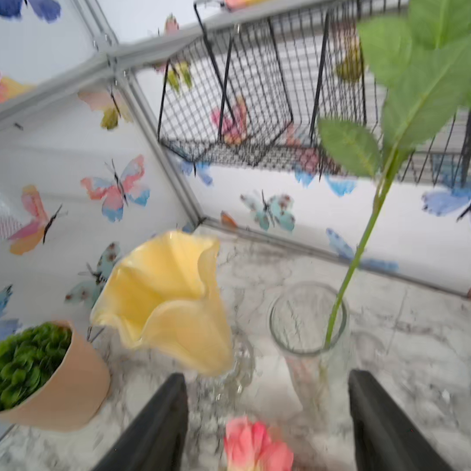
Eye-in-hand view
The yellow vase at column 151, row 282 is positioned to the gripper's left.
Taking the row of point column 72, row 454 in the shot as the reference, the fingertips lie above it.
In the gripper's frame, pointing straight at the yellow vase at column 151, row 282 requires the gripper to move down.
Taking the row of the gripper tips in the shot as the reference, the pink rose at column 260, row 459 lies below it.
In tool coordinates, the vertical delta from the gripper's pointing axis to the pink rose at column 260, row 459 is 24 cm down.
